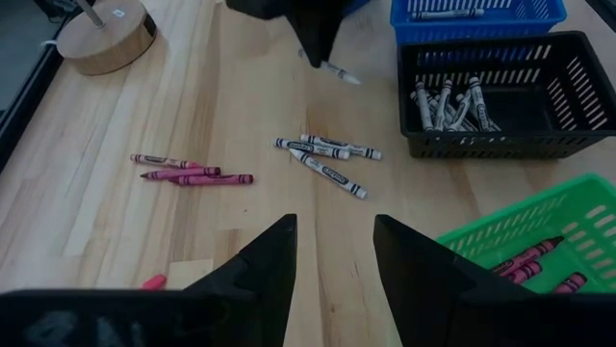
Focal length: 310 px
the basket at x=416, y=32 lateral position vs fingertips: 9.5 centimeters right
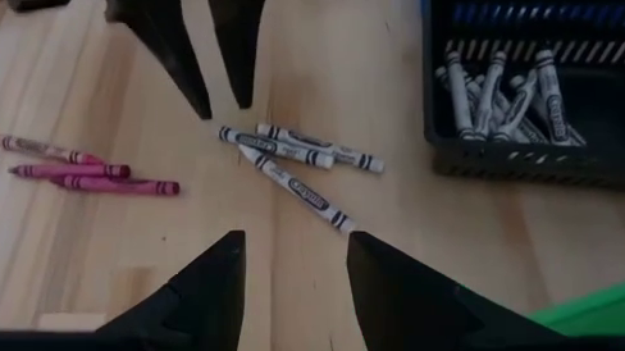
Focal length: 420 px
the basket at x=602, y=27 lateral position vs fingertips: 18.5 centimeters right
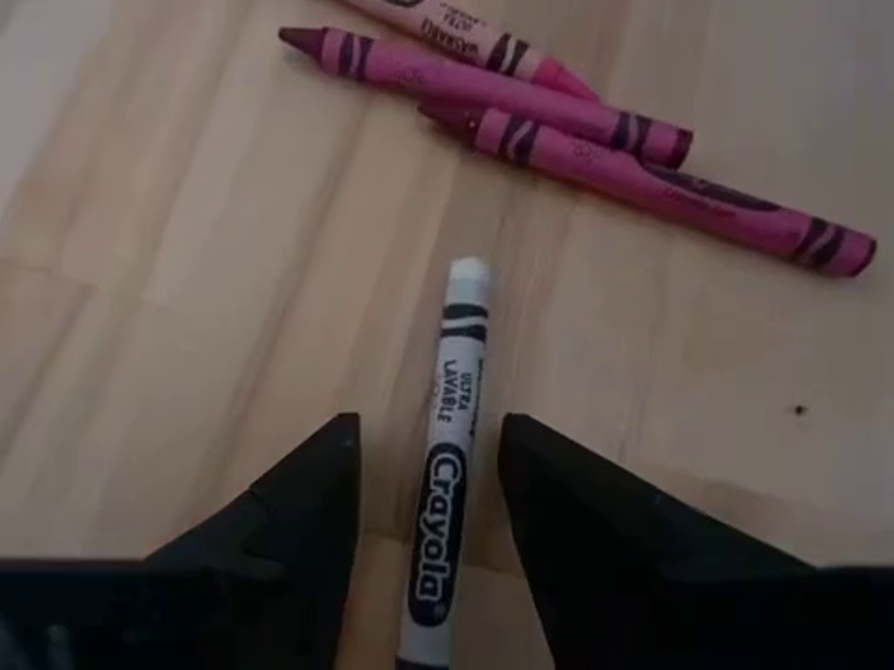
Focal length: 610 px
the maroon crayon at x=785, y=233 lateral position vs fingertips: 6.6 centimeters right
